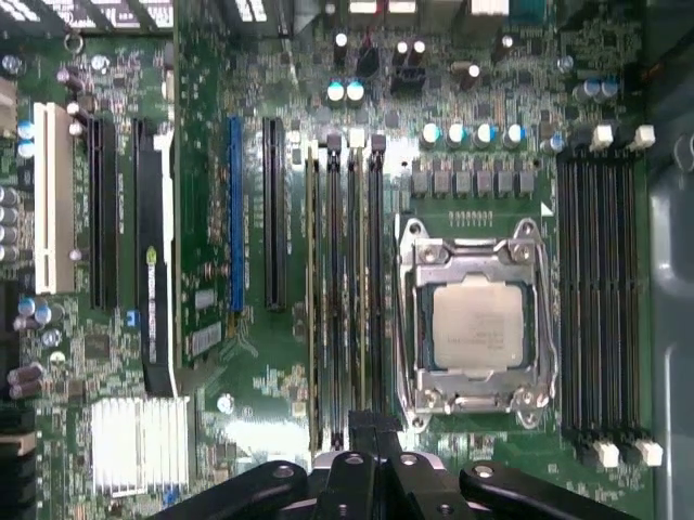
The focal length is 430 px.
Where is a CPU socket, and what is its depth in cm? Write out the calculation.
Location: (475, 351)
Opposite edges: (476, 239), (476, 412)
Span in the image = 412 - 239 = 173 px
Actual span ≈ 8.3 cm
Distance = focal length × actual span / span in the image = 430 × 8.3 / 173 = 20.6 cm
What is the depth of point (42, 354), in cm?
20.4
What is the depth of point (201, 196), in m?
0.16
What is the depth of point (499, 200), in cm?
21.1
